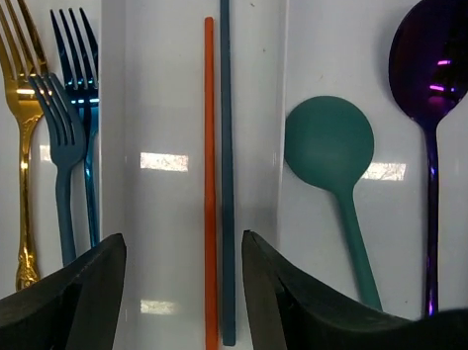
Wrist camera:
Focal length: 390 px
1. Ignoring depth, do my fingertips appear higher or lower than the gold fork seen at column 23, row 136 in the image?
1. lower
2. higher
1
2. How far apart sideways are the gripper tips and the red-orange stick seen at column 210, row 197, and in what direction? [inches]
0.5 inches to the right
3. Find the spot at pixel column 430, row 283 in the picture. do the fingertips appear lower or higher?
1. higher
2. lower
1
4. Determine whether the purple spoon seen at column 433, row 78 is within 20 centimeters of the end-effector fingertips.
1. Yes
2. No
1
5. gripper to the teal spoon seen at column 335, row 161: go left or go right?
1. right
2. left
1
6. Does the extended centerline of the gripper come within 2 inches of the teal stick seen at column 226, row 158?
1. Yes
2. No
1
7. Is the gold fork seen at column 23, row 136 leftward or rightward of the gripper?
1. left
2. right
1
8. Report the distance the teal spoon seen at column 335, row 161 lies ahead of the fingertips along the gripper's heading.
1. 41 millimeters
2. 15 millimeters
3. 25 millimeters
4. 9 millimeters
1
